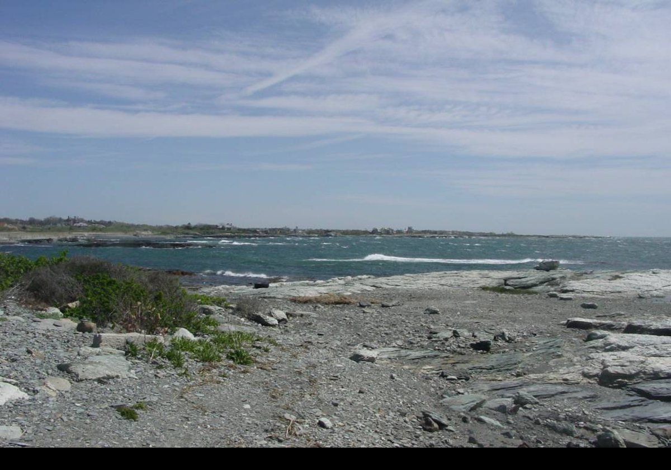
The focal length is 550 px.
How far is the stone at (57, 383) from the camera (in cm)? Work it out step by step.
Opposite edges: (44, 381), (71, 387)
True span ≈ 34.9 cm
Span in pixels = √((71 − 44)² + (387 − 381)²) = 28 px
Distance = focal length × true span / span in pixels = 550 × 34.9 / 28 = 685.5 cm
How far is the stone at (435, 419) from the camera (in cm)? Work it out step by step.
Opposite edges: (421, 411), (447, 427)
True span ≈ 41.9 cm
Span in pixels = √((447 − 421)² + (427 − 411)²) = 31 px
Distance = focal length × true span / span in pixels = 550 × 41.9 / 31 = 743.4 cm
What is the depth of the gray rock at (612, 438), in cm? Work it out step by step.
Opposite edges: (594, 443), (625, 443)
True span ≈ 38.0 cm
Span in pixels = 625 − 594 = 31 px
Distance = focal length × true span / span in pixels = 550 × 38.0 / 31 = 674.2 cm
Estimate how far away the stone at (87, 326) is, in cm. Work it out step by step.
Opposite edges: (76, 326), (96, 326)
True span ≈ 37.1 cm
Span in pixels = 96 − 76 = 20 px
Distance = focal length × true span / span in pixels = 550 × 37.1 / 20 = 1020.2 cm
